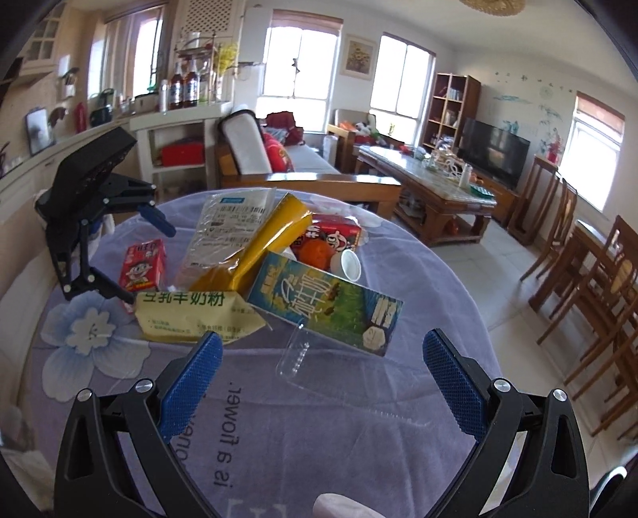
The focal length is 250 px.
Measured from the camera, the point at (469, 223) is 83.0 inches away.
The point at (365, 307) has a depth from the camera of 7.2 inches.
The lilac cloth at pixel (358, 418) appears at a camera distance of 6.2 inches.
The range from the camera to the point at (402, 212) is 80.4 inches.
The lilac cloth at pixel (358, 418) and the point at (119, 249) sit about 14.1 inches from each other.
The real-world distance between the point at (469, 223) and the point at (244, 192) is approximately 95.2 inches.
